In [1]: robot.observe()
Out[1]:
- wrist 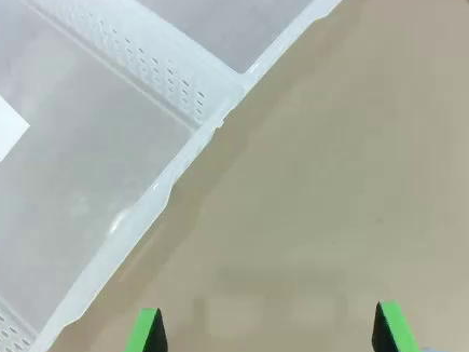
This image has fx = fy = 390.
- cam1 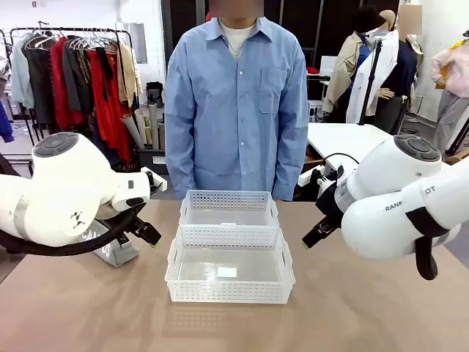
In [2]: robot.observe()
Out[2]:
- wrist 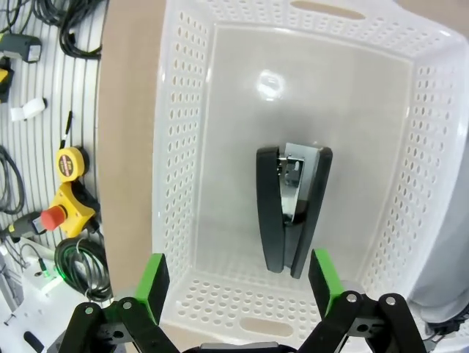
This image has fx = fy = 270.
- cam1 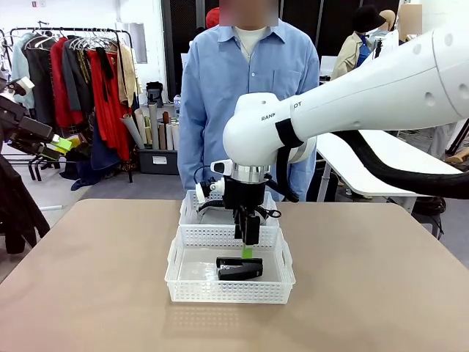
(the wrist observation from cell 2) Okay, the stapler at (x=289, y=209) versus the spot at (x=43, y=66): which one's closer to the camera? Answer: The stapler at (x=289, y=209)
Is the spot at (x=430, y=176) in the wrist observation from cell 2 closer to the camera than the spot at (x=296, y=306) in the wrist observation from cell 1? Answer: Yes
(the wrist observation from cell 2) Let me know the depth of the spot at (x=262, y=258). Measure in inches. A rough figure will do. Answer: About 11 in
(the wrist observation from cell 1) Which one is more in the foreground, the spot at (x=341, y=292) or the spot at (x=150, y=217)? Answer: The spot at (x=150, y=217)
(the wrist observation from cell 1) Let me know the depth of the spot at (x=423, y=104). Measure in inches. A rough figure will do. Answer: About 12 in
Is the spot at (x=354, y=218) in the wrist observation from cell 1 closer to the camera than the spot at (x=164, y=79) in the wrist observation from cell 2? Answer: No
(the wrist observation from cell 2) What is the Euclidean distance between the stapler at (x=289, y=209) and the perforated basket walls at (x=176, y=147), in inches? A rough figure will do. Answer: About 4 in
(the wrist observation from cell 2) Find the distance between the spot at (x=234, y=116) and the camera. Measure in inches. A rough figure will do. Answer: About 9 in
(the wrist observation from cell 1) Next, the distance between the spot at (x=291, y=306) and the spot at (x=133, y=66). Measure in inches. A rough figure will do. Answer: About 8 in
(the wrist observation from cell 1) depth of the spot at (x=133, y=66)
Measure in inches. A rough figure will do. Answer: About 10 in
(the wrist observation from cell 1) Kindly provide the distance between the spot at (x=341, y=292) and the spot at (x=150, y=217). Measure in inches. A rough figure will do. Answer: About 6 in
